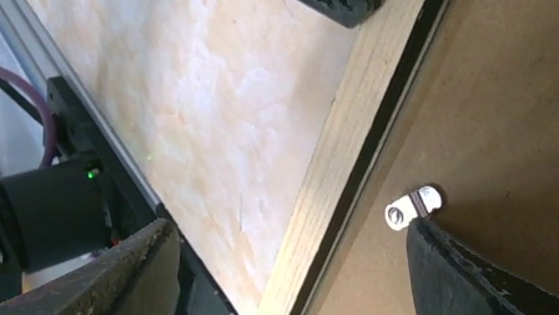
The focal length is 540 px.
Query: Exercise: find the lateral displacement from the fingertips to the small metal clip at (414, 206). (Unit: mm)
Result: 33 to the right
